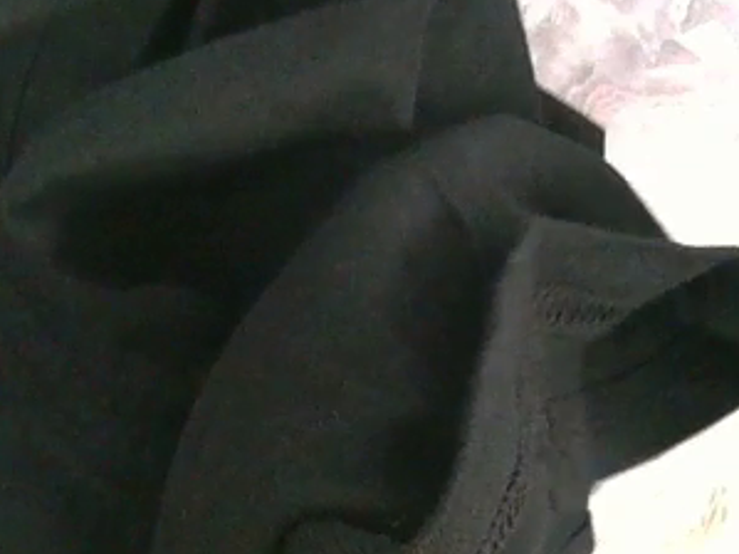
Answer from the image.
Pixel (x=569, y=283) is how far from the camera in inches? No need to be exact. Don't use digits.
seven inches
Find the distance between pixel (x=114, y=268) and the camera. Answer in inches. No need to be exact. Don't use digits.
eight inches
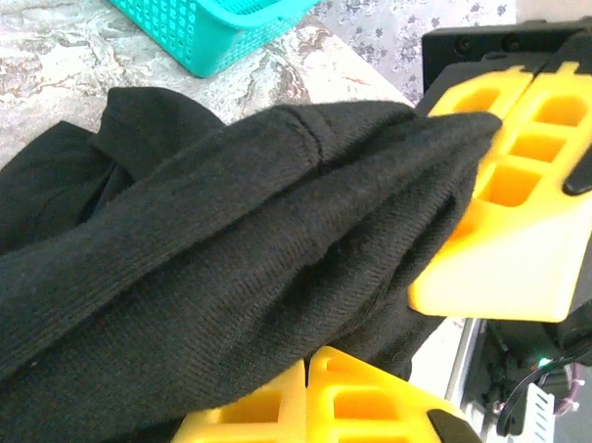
Pixel (x=468, y=118) is how far from the camera in inches? No need to be exact. Don't use digits.
three inches
Find the distance between pixel (x=72, y=154) and the camera. Answer in inches. No need to be exact. Don't use digits.
eleven inches
